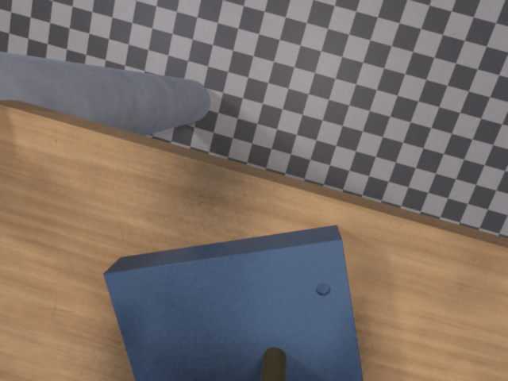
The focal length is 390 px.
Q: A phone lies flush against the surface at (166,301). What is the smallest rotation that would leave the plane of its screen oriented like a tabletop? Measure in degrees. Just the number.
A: 0
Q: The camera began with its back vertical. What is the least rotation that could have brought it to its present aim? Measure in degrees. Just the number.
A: 75
